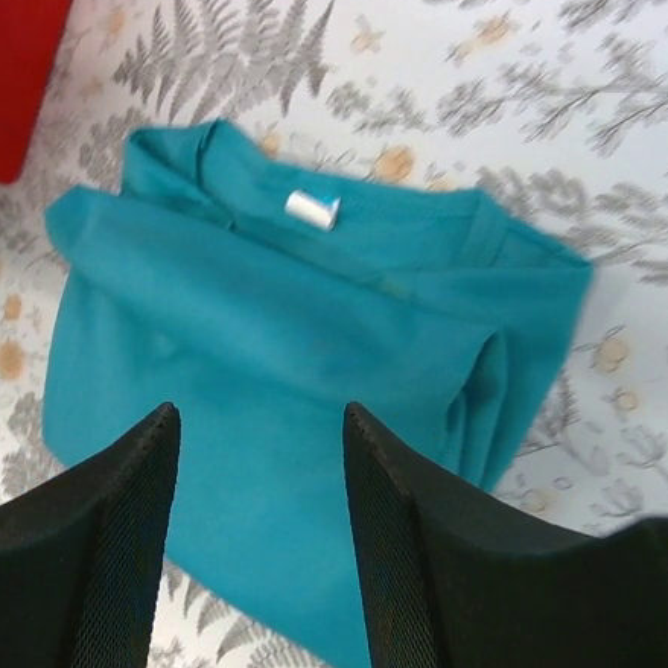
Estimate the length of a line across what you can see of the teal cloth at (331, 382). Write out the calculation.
Actual span: about 26.3 cm
Opposite edges: (50, 208), (494, 483)
Apparent span = sqrt((494 - 50)^2 + (483 - 208)^2) = 522 px
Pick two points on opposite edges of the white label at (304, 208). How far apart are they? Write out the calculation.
Actual span: about 2.6 cm
Opposite edges: (286, 204), (336, 216)
Apparent span = sqrt((336 - 286)^2 + (216 - 204)^2) = 51 px
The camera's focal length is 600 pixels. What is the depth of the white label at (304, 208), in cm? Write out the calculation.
Depth = focal length * actual span / apparent span = 600 * 2.6 / 51 = 30.6 cm
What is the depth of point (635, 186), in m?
0.232
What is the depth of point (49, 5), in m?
0.394
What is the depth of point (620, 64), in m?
0.235
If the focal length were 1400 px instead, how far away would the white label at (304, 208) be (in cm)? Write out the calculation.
Depth = focal length * actual span / apparent span = 1400 * 2.6 / 51 = 71.4 cm
